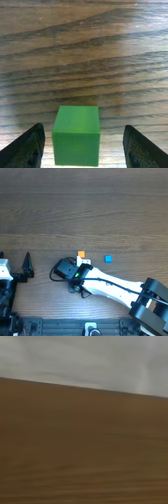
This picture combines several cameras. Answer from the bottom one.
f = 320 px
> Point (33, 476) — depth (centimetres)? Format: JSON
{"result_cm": 38.2}
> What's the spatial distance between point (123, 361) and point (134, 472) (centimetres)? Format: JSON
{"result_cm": 27.9}
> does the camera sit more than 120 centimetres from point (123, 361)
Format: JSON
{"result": false}
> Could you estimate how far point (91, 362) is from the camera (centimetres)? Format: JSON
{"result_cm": 63.8}
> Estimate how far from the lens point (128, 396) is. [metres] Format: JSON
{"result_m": 0.670}
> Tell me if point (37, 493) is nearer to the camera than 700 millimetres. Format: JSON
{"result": true}
